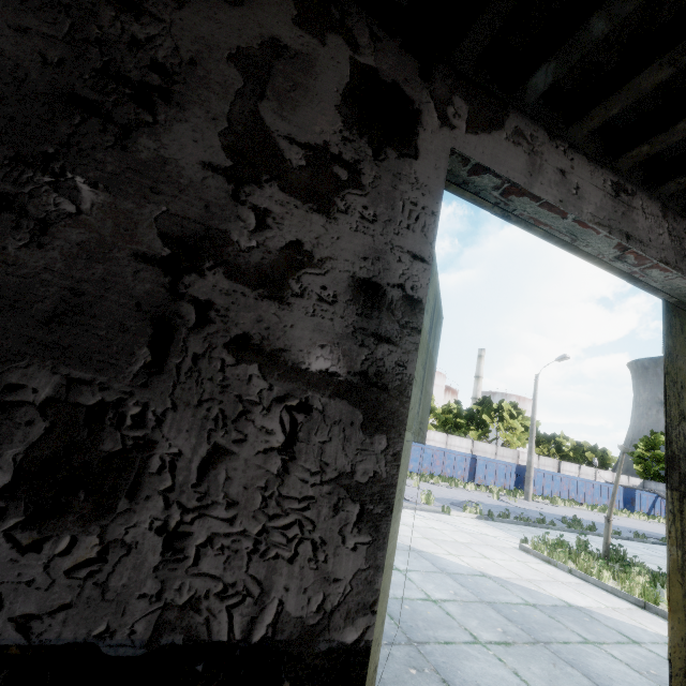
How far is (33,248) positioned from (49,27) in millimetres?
962

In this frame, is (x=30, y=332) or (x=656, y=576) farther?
(x=656, y=576)

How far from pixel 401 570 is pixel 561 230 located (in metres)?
5.99

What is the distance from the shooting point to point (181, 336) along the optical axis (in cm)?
142

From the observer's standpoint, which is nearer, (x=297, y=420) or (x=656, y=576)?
(x=297, y=420)

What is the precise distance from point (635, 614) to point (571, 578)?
1.49 metres

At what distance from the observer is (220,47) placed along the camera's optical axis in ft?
5.52

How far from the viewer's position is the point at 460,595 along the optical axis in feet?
18.2

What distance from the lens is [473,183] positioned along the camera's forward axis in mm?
2412

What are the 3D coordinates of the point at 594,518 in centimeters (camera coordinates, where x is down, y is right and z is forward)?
(1114, 1597, 2180)

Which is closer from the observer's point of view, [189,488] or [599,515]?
[189,488]

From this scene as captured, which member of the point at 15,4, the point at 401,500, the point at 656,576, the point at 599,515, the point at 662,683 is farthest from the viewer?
the point at 599,515

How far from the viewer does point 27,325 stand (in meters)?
1.24

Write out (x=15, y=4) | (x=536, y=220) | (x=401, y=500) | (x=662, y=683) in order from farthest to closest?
(x=662, y=683)
(x=401, y=500)
(x=536, y=220)
(x=15, y=4)

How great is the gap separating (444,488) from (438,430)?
20334 mm

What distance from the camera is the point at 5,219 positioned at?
1.27 metres

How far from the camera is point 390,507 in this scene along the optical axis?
164 cm

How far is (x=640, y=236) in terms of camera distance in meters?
2.77

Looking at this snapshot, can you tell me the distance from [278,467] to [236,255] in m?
0.96

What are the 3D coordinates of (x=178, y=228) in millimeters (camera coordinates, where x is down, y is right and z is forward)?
(-494, -712, 1483)

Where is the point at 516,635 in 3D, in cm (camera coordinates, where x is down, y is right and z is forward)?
(395, 234, 464)

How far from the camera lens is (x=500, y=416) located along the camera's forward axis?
4059 centimetres

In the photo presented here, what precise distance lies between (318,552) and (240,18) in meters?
2.61
